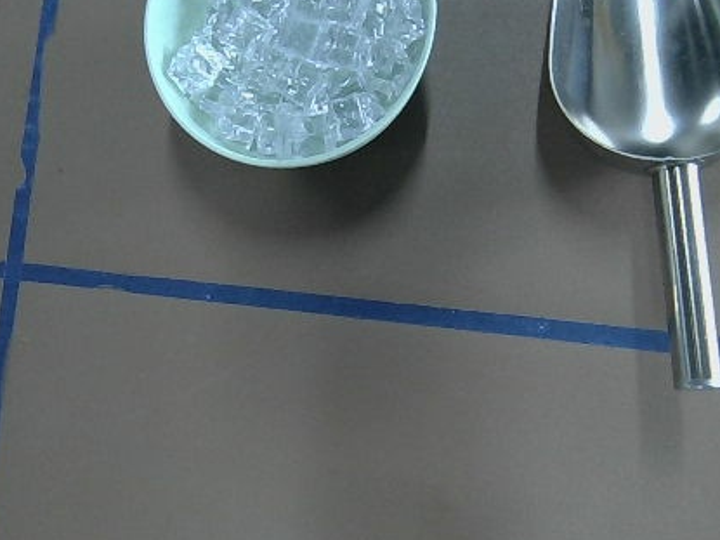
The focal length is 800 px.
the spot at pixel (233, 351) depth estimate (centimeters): 41
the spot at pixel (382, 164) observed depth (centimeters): 41
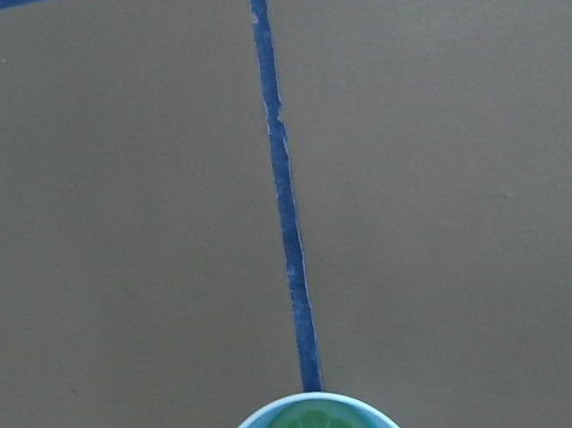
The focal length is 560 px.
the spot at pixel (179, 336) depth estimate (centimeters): 28
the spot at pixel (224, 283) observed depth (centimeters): 29
